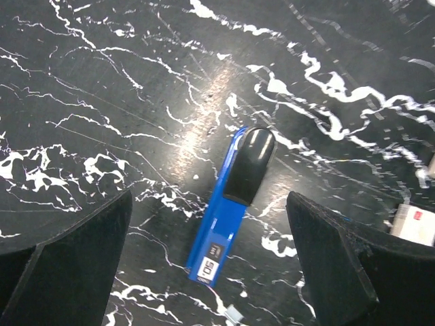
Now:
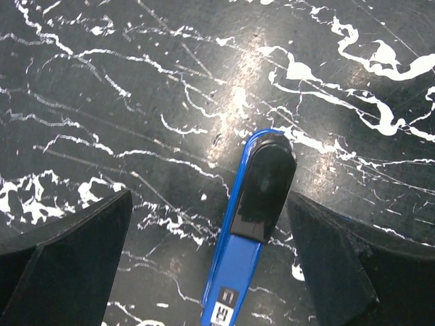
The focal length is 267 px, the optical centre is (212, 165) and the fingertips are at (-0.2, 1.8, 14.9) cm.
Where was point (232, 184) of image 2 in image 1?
[220, 167]
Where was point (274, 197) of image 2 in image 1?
[259, 168]
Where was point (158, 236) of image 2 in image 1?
[153, 208]
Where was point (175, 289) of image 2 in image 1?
[163, 256]
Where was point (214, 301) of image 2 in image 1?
[202, 256]
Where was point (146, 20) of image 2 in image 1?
[162, 31]
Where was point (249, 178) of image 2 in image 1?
[242, 153]
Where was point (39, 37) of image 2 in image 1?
[66, 29]
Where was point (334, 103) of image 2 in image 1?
[300, 113]
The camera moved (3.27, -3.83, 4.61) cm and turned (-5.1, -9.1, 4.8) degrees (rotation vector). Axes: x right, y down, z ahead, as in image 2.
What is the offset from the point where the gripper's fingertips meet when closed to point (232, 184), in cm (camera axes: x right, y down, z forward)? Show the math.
In image 1: (220, 167)
Lens distortion: small
Without the rotation = (220, 167) rotated by (5.1, 9.1, -4.8) degrees = (262, 140)
Disparity in y = 140 - 184 = -44 px
Pixels from centre = 140 - 165 = -25 px
Depth = (focal length × move down - pixels from centre × move ahead) / disparity = (267 × (-3.83) - (-25) × 4.61) / (-44) = (-1022.61 - (-115.25)) / (-44) = -907.36 / (-44) = 20.6 cm
Right of the camera = (x - centre x) × depth / focal length = (232 - 212) × 20.6 / 267 = 1.5 cm
Down from the camera = (y - centre y) × depth / focal length = (184 - 165) × 20.6 / 267 = 1.5 cm
From the fingertips = (right, down, depth) - fingertips = (1.5, 1.5, 20.6) - (-0.2, 1.8, 14.9) = (1.7, -0.3, 5.7) cm
Would closing now pinch that exact spot? no
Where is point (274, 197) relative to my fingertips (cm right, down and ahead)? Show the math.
In image 1: (259, 168)
Lens distortion: small
Without the rotation = (259, 168) rotated by (5.1, 9.1, -4.8) degrees = (304, 138)
Disparity in y = 138 - 197 = -59 px
Pixels from centre = 138 - 165 = -27 px
Depth = (focal length × move down - pixels from centre × move ahead) / disparity = (267 × (-3.83) - (-27) × 4.61) / (-59) = (-1022.61 - (-124.47)) / (-59) = -898.14 / (-59) = 15.2 cm
Right of the camera = (x - centre x) × depth / focal length = (274 - 212) × 15.2 / 267 = 3.5 cm
Down from the camera = (y - centre y) × depth / focal length = (197 - 165) × 15.2 / 267 = 1.8 cm
From the fingertips = (right, down, depth) - fingertips = (3.5, 1.8, 15.2) - (-0.2, 1.8, 14.9) = (3.7, 0.0, 0.3) cm
Would closing now pinch that exact spot? maybe
